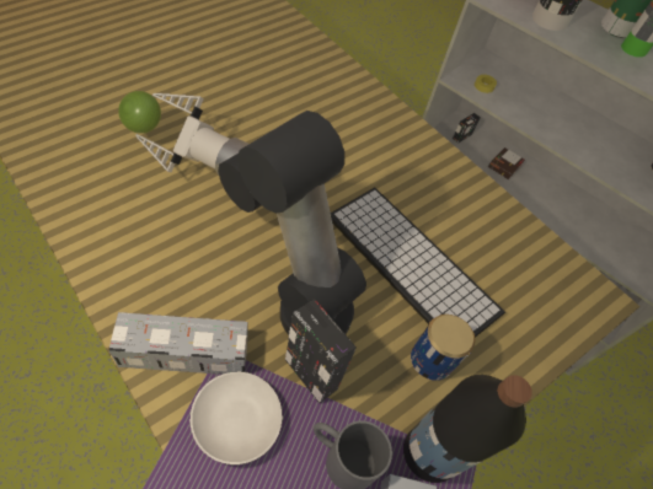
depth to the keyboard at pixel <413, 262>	1.00 meters
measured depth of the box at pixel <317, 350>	0.72 meters
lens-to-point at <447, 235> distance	1.07 meters
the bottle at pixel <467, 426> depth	0.60 meters
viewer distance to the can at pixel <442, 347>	0.80 meters
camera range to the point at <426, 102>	2.67 meters
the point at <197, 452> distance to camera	0.77 meters
